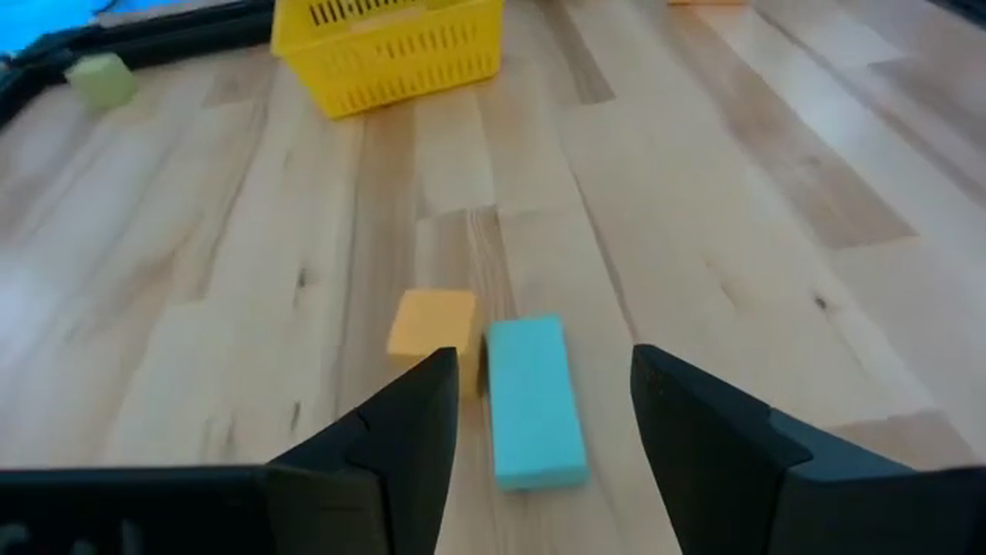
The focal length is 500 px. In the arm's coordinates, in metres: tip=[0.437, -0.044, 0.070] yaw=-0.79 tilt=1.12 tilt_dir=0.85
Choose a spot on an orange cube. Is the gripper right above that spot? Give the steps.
Orange cube: pixel (429, 327)
Spot straight below the gripper: (560, 489)
Gap right in the image ~ -0.042 m
Gap up in the image ~ 0.050 m
Image right, in the arm's axes = (cos(yaw), sin(yaw)) = (cos(-0.79), sin(-0.79)) = (0.704, -0.710)
Image up, in the arm's axes = (-sin(yaw), cos(yaw)) = (0.710, 0.704)
Move = gap right * image right + gap up * image up = -0.042 * (0.704, -0.710) + 0.050 * (0.710, 0.704) = (0.006, 0.065) m
Goal = tip + move = (0.437, -0.044) + (0.006, 0.065) = (0.443, 0.021) m
Distance to move = sqrt(0.006**2 + 0.065**2) = 0.065 m
Lined up (within 0.02 m)? 0.065 >= 0.02, so no
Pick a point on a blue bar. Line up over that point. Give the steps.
Blue bar: pixel (535, 403)
Spot straight below the gripper: (560, 489)
Gap right in the image ~ -0.006 m
Gap up in the image ~ 0.026 m
Image right, in the arm's axes = (cos(yaw), sin(yaw)) = (cos(-0.79), sin(-0.79)) = (0.704, -0.710)
Image up, in the arm's axes = (-sin(yaw), cos(yaw)) = (0.710, 0.704)
Move = gap right * image right + gap up * image up = -0.006 * (0.704, -0.710) + 0.026 * (0.710, 0.704) = (0.014, 0.023) m
Goal = tip + move = (0.437, -0.044) + (0.014, 0.023) = (0.451, -0.021) m
Distance to move = sqrt(0.014**2 + 0.023**2) = 0.027 m
Already lined up (within 0.02 m)? 0.027 >= 0.02, so no
